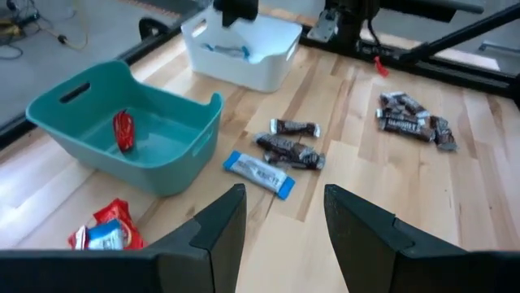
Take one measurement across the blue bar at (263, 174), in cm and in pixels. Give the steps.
Real size ≈ 9.4 cm
Opposite edges: (229, 157), (291, 189)
Size in the image = √((291 − 229)² + (189 − 157)²) = 70 px
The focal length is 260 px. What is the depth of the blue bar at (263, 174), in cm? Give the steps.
Distance = focal length × real size ÷ size in the image = 260 × 9.4 ÷ 70 = 34.9 cm
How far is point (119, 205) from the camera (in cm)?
28.2
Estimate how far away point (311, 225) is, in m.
0.309
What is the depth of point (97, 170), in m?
0.338
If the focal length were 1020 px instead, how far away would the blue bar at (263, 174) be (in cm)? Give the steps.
Distance = focal length × real size ÷ size in the image = 1020 × 9.4 ÷ 70 = 137.0 cm
